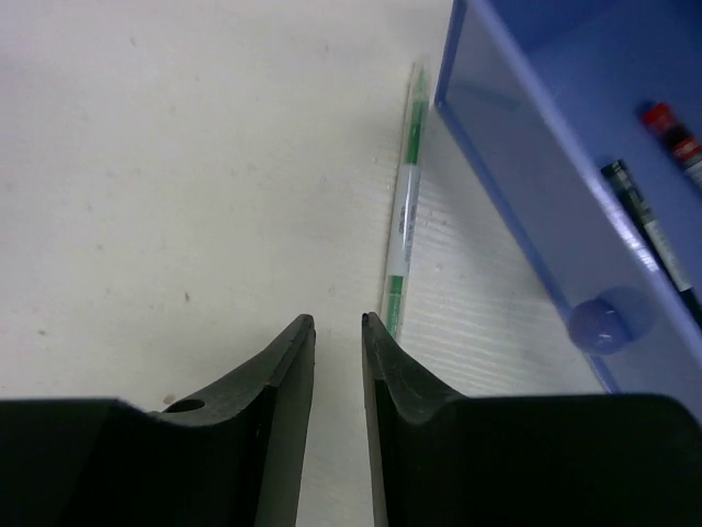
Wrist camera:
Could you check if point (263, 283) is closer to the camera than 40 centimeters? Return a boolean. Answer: true
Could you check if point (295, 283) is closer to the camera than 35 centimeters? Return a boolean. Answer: true
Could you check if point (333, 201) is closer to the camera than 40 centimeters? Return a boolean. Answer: true
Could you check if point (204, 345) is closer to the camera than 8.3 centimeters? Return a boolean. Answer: false
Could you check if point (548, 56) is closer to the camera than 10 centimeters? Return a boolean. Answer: false
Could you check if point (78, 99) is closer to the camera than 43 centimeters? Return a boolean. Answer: true
